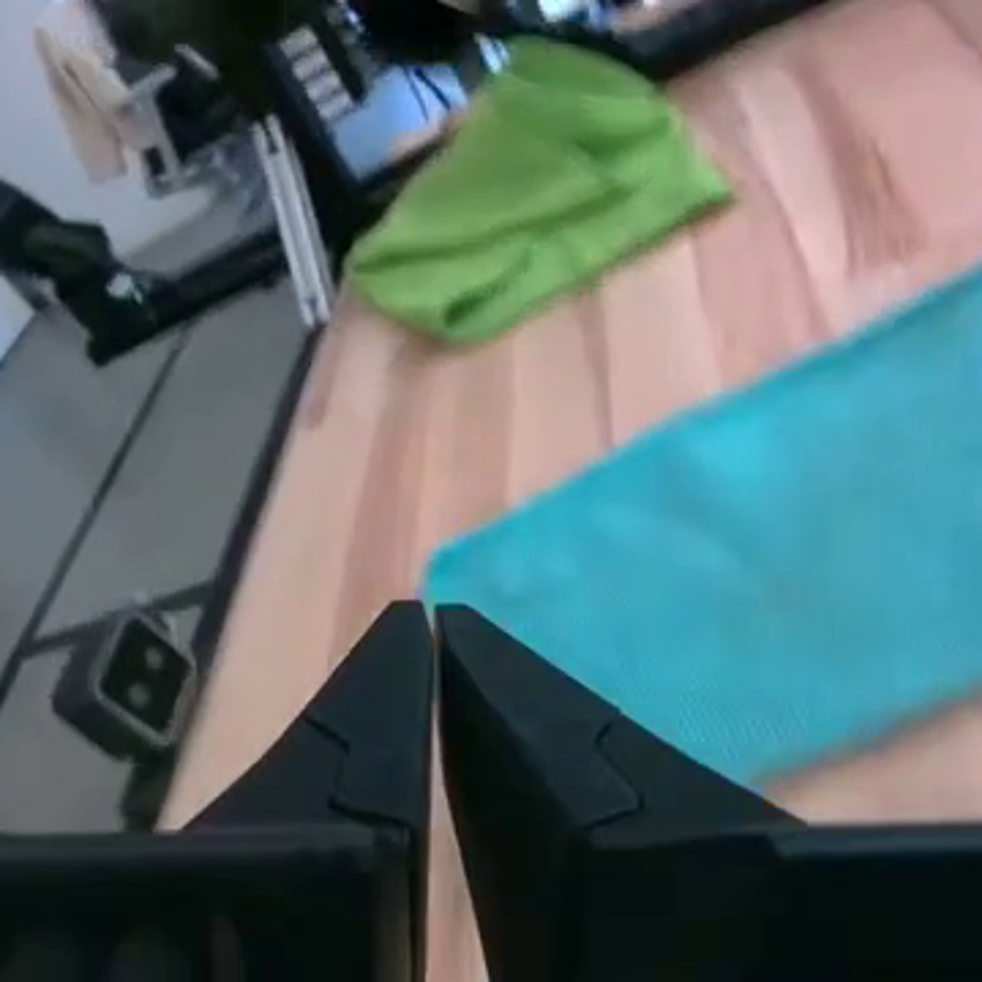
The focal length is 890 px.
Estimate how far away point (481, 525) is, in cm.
36.6
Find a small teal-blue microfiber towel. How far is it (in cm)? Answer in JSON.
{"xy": [857, 541], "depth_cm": 26.5}
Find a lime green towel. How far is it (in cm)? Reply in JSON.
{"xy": [568, 178], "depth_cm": 50.3}
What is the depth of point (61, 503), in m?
2.952
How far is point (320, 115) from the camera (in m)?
0.635
